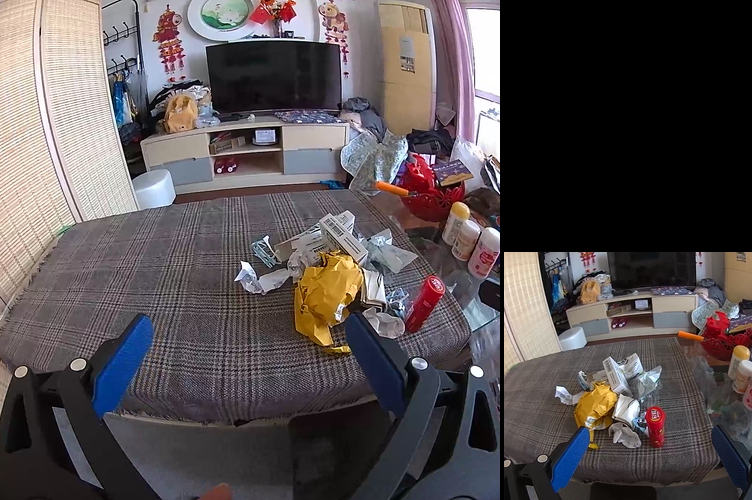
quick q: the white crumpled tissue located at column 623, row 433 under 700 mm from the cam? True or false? true
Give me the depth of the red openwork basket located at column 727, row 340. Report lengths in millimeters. about 372 mm
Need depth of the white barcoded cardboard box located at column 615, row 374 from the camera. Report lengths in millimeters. about 329 mm
